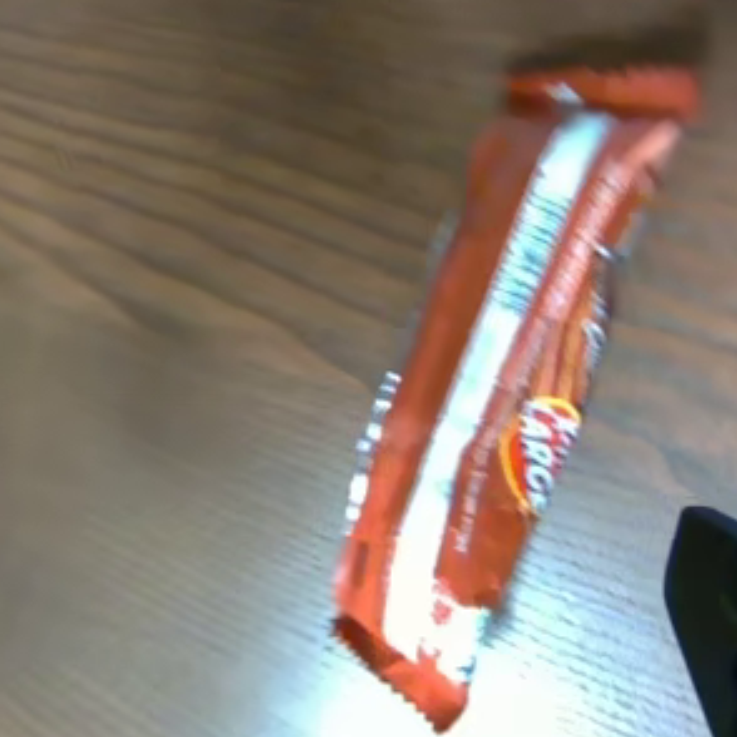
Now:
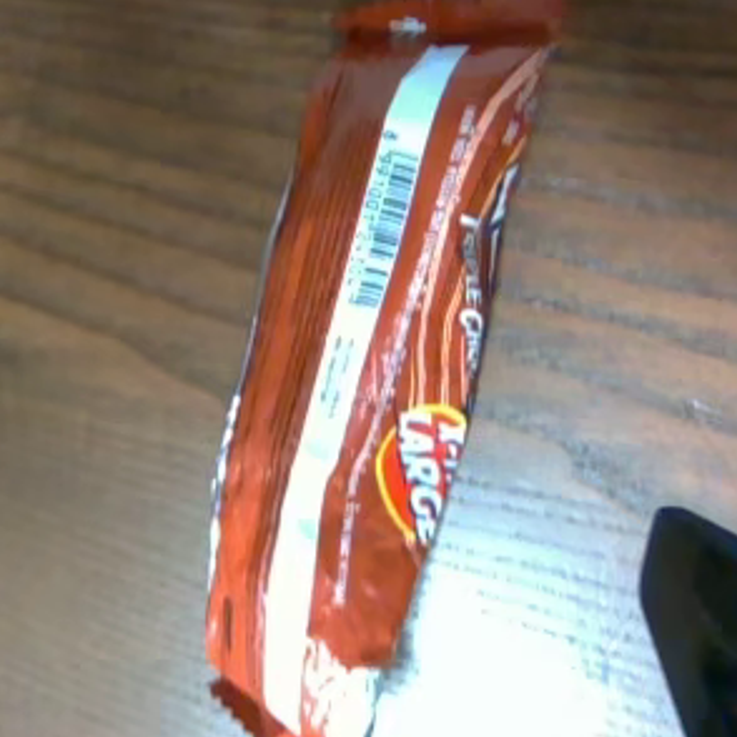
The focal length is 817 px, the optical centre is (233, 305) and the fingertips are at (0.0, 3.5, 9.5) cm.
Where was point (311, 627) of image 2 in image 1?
[437, 569]
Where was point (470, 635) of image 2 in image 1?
[564, 596]
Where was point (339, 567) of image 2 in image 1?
[465, 522]
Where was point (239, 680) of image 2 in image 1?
[361, 615]
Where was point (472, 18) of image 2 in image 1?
[620, 95]
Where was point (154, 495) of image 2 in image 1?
[296, 459]
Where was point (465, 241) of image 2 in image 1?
[597, 268]
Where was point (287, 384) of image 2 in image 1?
[439, 366]
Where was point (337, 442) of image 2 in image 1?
[474, 418]
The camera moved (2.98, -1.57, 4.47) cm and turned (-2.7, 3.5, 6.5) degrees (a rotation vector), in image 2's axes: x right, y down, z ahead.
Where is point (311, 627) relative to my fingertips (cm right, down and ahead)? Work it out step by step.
Same point in image 1: (437, 569)
Lens distortion: small
Without the rotation = (437, 569) rotated by (2.7, -3.5, -6.5) degrees = (408, 503)
Parallax in y = 503 - 627 = -124 px
Pixels from centre = 503 - 305 = 198 px
Depth = (focal length × move down - pixels from centre × move ahead) / parallax = (817 × (-1.57) - 198 × 4.47) / (-124) = (-1282.69 - 885.06) / (-124) = -2167.75 / (-124) = 17.5 cm
Right of the camera = (x - centre x) × depth / focal length = (311 - 233) × 17.5 / 817 = 1.7 cm
Down from the camera = (y - centre y) × depth / focal length = (627 - 305) × 17.5 / 817 = 6.9 cm
Offset = (right, down, depth) - fingertips = (1.7, 6.9, 17.5) - (0.0, 3.5, 9.5) = (1.7, 3.4, 8.0) cm
Between the fingers? no
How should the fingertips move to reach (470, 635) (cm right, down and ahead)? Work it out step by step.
Same point in image 1: (564, 596)
Lens distortion: small
Without the rotation = (564, 596) rotated by (2.7, -3.5, -6.5) degrees = (530, 512)
Parallax in y = 512 - 635 = -123 px
Pixels from centre = 512 - 305 = 207 px
Depth = (focal length × move down - pixels from centre × move ahead) / parallax = (817 × (-1.57) - 207 × 4.47) / (-123) = (-1282.69 - 925.29) / (-123) = -2207.98 / (-123) = 18.0 cm
Right of the camera = (x - centre x) × depth / focal length = (470 - 233) × 18.0 / 817 = 5.2 cm
Down from the camera = (y - centre y) × depth / focal length = (635 - 305) × 18.0 / 817 = 7.3 cm
Offset = (right, down, depth) - fingertips = (5.2, 7.3, 18.0) - (0.0, 3.5, 9.5) = (5.2, 3.8, 8.5) cm
Between the fingers? no
